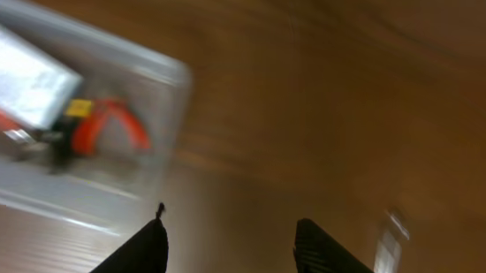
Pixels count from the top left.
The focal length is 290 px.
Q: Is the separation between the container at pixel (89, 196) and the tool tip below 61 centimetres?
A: yes
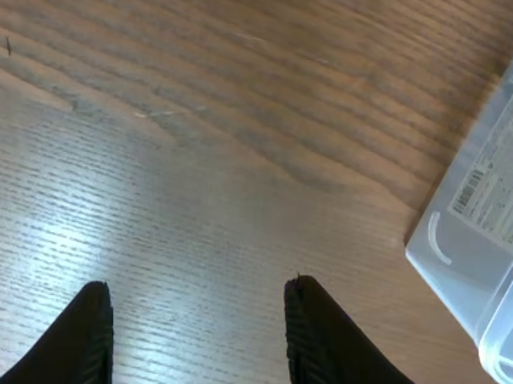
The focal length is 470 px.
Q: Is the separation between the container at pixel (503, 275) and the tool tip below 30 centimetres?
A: yes
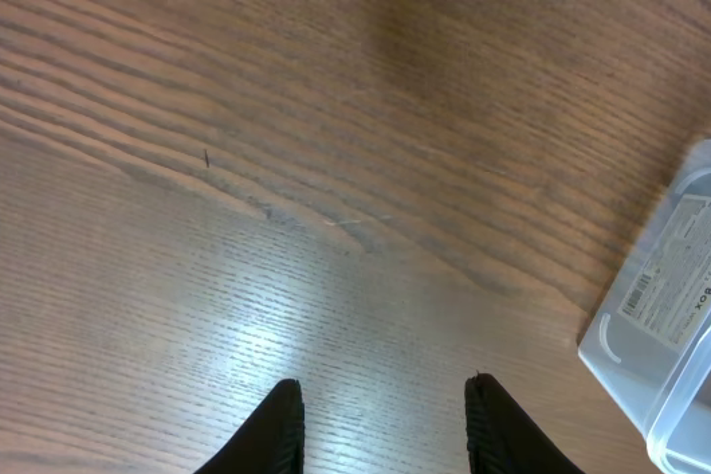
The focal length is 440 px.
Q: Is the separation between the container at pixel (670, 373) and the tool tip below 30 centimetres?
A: yes
